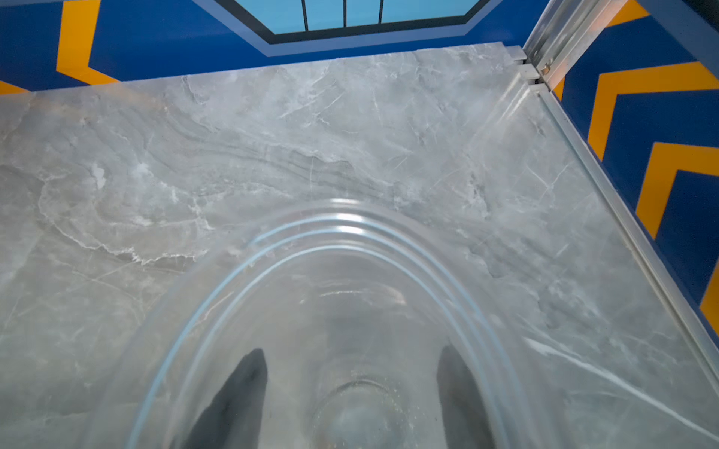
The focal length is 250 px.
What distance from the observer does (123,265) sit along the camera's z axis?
168mm

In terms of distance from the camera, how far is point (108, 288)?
0.162 meters

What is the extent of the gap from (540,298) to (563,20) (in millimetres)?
271

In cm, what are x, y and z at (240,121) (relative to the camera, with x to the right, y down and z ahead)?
(-9.6, -7.8, 21.8)

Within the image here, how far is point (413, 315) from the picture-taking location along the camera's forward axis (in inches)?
6.22

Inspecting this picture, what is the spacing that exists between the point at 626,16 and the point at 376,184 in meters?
0.272

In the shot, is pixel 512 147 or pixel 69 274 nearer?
pixel 69 274

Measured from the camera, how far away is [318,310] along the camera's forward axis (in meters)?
0.158

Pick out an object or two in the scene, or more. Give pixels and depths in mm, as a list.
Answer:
- empty cylindrical jar (351, 296): 162 mm

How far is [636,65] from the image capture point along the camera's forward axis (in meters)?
0.225

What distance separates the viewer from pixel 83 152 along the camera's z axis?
0.663ft

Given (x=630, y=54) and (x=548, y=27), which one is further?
(x=548, y=27)

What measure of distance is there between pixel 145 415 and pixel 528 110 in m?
0.346

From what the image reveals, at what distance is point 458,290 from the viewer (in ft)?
0.540

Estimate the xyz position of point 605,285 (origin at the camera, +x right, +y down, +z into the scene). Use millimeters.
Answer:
(170, 42, 168)

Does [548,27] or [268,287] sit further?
[548,27]

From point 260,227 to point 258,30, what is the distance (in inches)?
7.27

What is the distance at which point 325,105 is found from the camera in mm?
227
